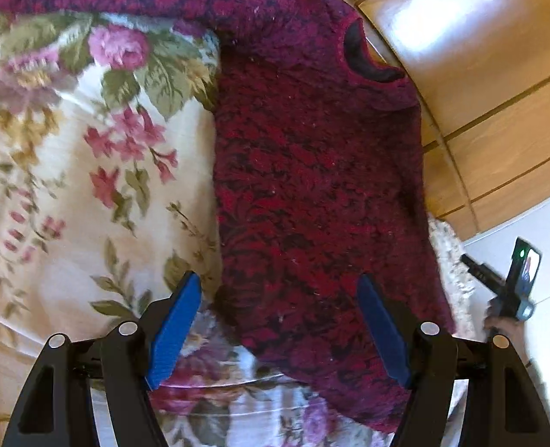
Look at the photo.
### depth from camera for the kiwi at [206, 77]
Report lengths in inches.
I can't spot any kiwi.

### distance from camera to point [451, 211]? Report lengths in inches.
28.8 inches

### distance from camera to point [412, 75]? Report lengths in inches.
14.0 inches

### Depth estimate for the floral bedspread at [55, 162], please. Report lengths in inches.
3.7 inches

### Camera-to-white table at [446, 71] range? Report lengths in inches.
There isn't a white table in this view.

